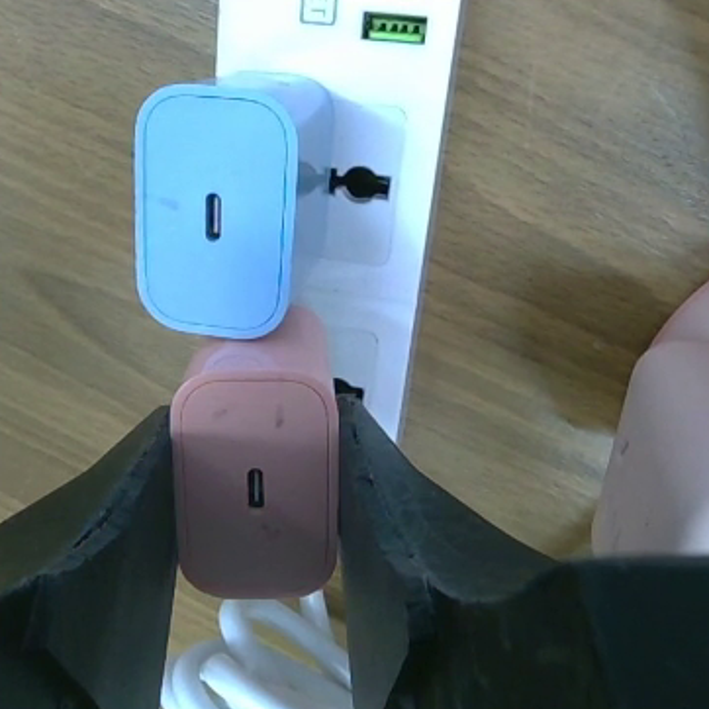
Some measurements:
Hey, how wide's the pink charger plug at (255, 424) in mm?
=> 26 mm
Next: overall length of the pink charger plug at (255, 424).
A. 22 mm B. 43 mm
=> B
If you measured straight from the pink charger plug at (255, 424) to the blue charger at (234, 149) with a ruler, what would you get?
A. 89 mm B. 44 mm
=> B
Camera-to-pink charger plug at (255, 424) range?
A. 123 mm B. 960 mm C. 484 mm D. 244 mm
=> A
